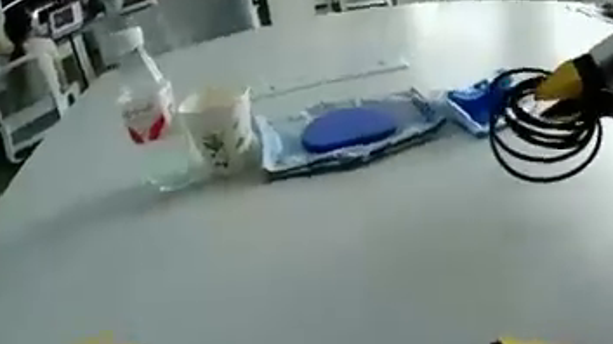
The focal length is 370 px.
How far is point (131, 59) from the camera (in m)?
0.302
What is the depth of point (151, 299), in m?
0.259
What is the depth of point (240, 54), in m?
0.807
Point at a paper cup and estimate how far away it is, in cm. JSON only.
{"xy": [216, 117], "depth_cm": 33.9}
